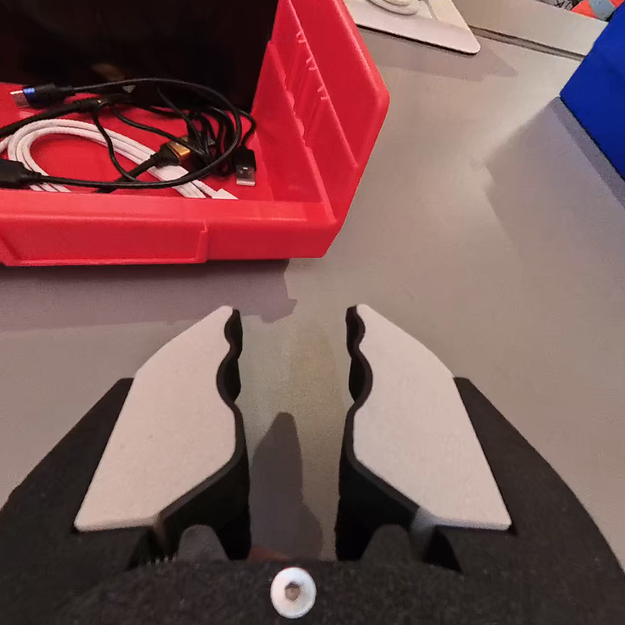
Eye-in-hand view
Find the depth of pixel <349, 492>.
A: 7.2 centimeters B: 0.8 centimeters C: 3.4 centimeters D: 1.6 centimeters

A: 7.2 centimeters

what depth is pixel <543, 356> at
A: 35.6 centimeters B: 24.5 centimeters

B: 24.5 centimeters

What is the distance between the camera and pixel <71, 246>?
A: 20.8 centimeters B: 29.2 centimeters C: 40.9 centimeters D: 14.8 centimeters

D: 14.8 centimeters

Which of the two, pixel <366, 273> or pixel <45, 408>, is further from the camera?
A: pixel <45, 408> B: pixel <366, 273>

B: pixel <366, 273>

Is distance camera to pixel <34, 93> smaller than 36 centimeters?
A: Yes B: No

A: Yes

